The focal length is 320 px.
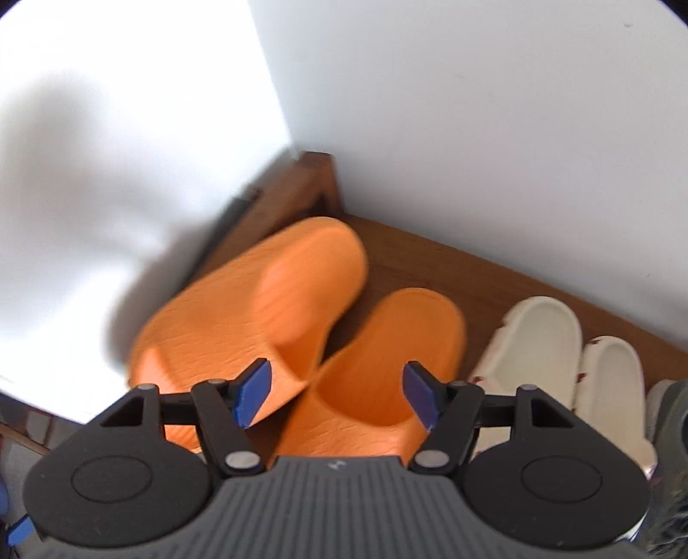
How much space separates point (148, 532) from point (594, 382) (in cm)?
45.5

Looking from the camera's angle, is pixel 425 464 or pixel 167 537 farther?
pixel 425 464

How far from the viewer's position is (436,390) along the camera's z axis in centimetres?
9.7

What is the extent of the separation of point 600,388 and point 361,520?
1.422ft

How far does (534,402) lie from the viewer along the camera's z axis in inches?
2.90

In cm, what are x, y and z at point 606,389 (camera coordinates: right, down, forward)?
(35.2, 12.9, 29.6)

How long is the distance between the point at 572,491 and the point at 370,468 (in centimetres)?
3.9

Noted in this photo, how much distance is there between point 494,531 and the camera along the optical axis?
1.34 inches

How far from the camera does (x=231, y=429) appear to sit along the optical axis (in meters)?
0.066

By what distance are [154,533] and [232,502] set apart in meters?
0.015

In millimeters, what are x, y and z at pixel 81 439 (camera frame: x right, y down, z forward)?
(-57, 33, 49)

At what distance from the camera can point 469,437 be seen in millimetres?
63

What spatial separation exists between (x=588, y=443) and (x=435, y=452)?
0.037 m

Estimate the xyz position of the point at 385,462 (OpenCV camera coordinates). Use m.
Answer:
(0.009, 0.033, 0.055)

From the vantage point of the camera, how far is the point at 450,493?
44mm

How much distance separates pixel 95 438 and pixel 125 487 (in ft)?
0.065

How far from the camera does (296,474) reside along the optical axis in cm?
5.0

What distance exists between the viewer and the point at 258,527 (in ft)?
0.121

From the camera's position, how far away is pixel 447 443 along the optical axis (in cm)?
6.0
